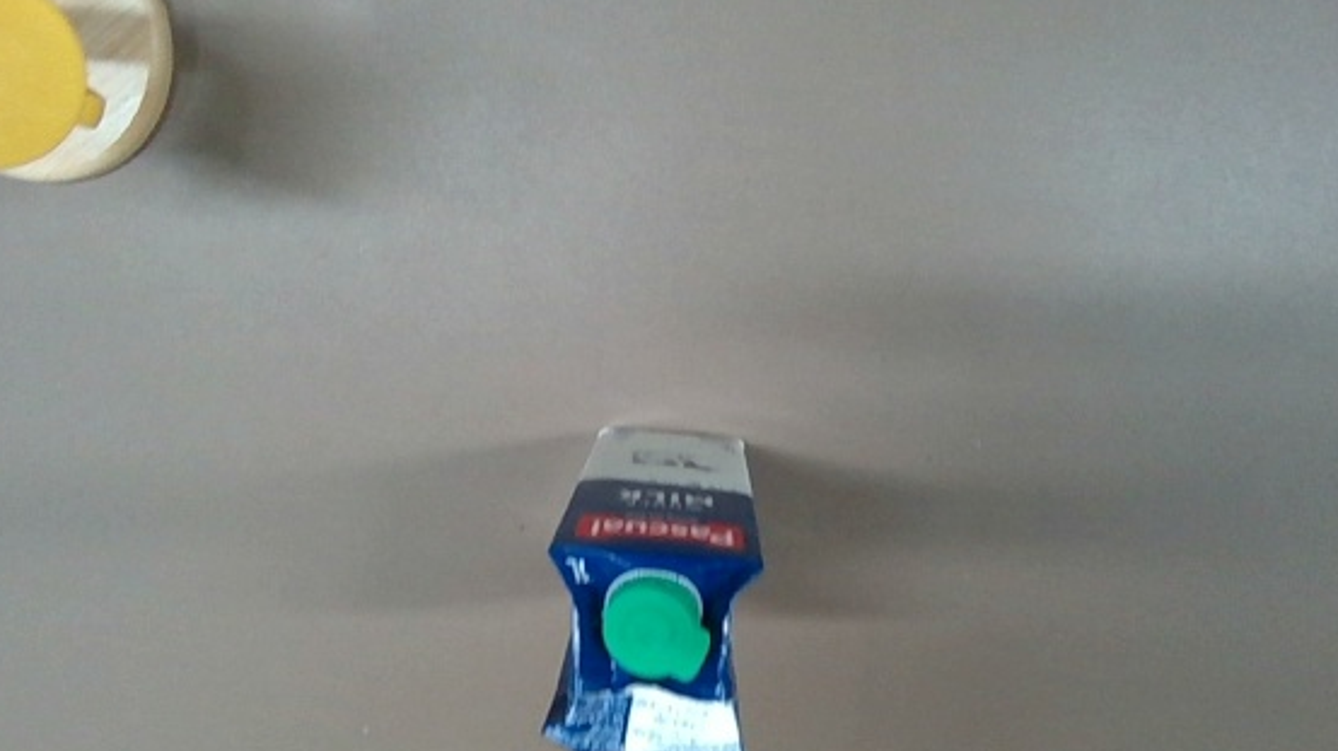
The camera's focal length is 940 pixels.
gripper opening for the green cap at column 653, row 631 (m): 0.03
